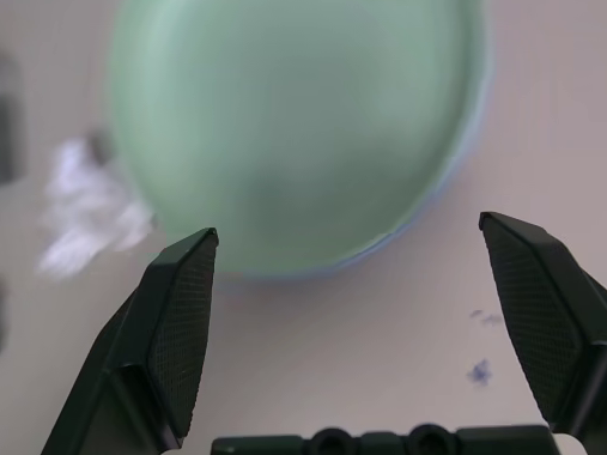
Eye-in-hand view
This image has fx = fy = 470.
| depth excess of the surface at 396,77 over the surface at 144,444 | 0.123 metres. |
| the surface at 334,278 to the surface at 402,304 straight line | 0.035 metres. |
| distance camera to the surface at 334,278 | 0.231 metres. |
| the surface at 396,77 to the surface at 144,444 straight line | 0.180 metres. |
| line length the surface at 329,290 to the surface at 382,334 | 0.033 metres. |
